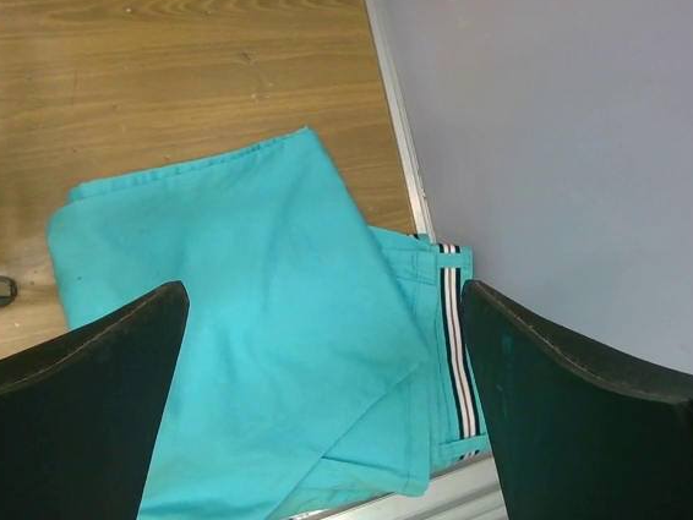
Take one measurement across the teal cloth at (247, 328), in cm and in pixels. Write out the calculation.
Physical span ≈ 26.3 cm
Endpoints: (205, 160), (290, 496)
Apparent span = √((290 - 205)² + (496 - 160)²) = 347 px
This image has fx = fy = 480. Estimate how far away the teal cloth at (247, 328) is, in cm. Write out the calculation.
Distance = focal length · physical span / apparent span = 480 · 26.3 / 347 = 36.4 cm
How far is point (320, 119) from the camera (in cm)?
44.7
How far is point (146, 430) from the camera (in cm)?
11.8
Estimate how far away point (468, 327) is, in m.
0.139
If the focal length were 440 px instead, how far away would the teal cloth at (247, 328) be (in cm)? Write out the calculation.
Distance = focal length · physical span / apparent span = 440 · 26.3 / 347 = 33.3 cm
